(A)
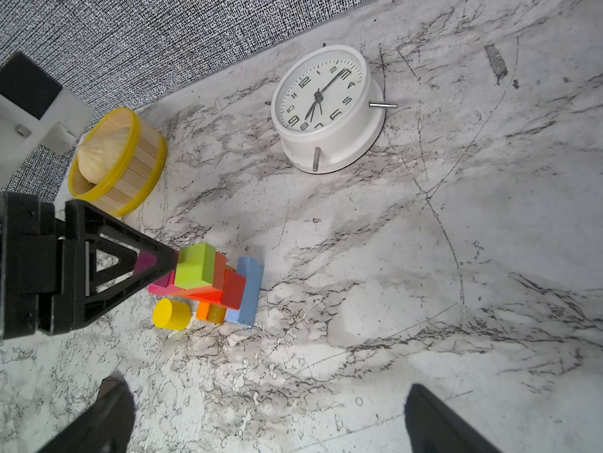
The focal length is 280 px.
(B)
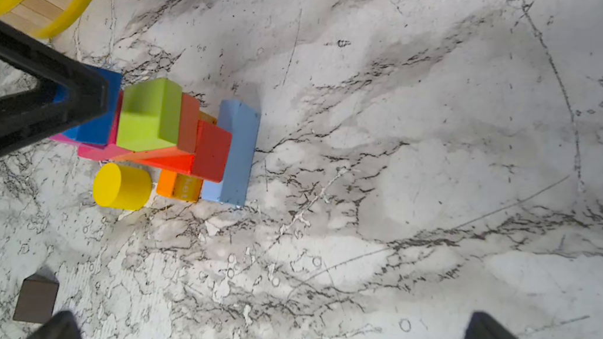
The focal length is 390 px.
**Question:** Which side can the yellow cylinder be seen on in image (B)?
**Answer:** Left

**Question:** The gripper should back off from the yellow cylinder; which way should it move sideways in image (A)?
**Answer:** Right

